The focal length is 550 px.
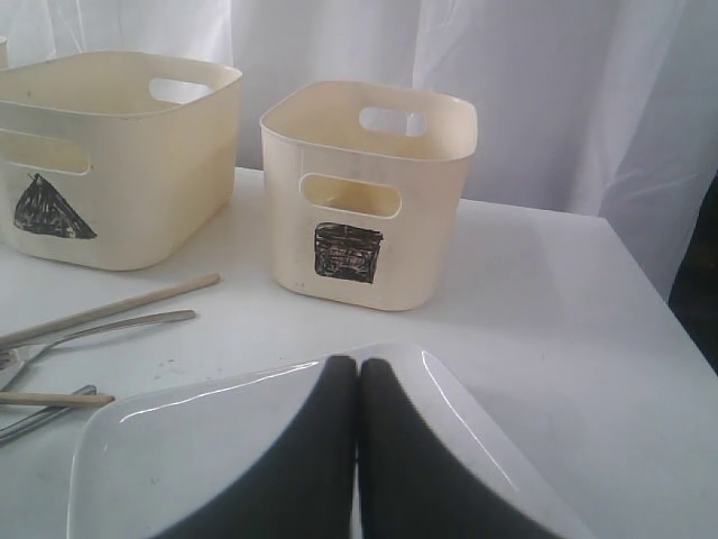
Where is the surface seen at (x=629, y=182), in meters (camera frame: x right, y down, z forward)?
(0.371, -0.085, 0.761)

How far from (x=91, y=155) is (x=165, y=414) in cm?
20.9

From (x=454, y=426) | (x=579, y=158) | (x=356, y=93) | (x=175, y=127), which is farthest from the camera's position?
(x=579, y=158)

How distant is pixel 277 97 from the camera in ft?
2.50

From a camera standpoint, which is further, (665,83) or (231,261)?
(665,83)

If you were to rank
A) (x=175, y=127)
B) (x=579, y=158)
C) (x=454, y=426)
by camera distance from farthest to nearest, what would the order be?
(x=579, y=158)
(x=175, y=127)
(x=454, y=426)

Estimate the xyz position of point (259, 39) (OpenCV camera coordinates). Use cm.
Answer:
(-12.9, -26.8, 73.0)

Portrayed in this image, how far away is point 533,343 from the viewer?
468 millimetres

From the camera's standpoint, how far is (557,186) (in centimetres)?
78.0

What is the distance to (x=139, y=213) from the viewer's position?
0.48 meters

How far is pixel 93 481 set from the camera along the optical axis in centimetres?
31.6

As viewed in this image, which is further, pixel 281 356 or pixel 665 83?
pixel 665 83

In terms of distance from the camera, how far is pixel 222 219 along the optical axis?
2.067 feet

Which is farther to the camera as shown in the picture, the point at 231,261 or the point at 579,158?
the point at 579,158

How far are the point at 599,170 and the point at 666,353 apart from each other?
355mm

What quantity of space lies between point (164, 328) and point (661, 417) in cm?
38.1

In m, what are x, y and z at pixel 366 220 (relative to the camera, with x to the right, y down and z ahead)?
(0.007, -0.019, 0.437)

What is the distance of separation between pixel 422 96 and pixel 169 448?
431mm

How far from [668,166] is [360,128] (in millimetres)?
427

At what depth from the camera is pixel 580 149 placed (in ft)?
2.48

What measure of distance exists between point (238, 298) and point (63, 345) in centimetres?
13.9

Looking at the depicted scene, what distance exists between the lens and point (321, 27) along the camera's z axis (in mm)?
717

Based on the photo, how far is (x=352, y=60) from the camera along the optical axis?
0.73m
